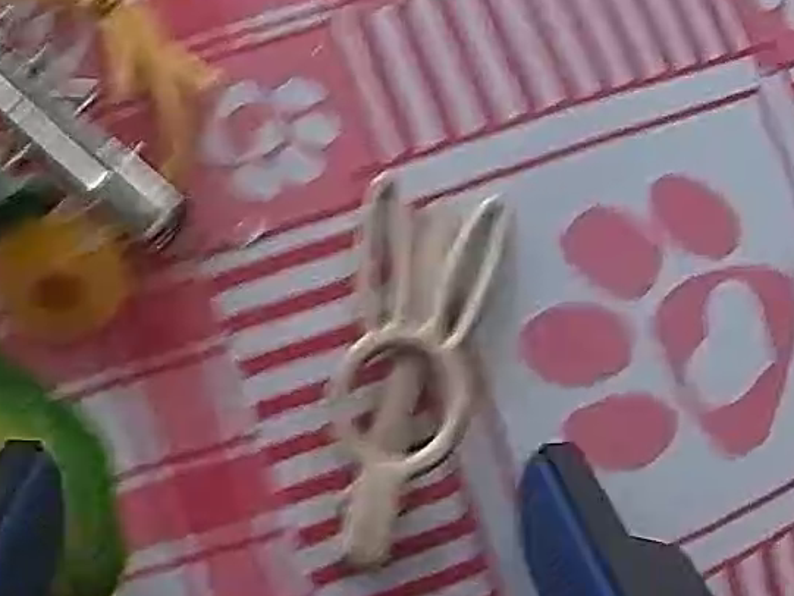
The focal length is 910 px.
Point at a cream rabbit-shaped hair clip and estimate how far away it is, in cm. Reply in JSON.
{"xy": [423, 284], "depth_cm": 12.8}
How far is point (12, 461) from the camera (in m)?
0.10
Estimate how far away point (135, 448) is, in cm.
12.3
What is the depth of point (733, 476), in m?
0.12
